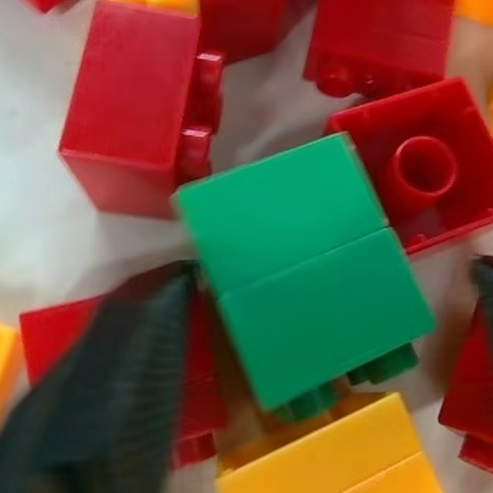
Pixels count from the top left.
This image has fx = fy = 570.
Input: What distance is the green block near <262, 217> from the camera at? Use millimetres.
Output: The depth is 93 millimetres.
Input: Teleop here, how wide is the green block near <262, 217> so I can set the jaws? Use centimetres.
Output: Best guess: 1.8 centimetres.
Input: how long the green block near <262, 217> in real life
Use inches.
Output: Around 1.2 inches long.
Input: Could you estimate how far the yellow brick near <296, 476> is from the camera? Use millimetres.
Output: Depth: 91 millimetres.
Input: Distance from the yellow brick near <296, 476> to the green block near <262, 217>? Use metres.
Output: Best guess: 0.042 metres.
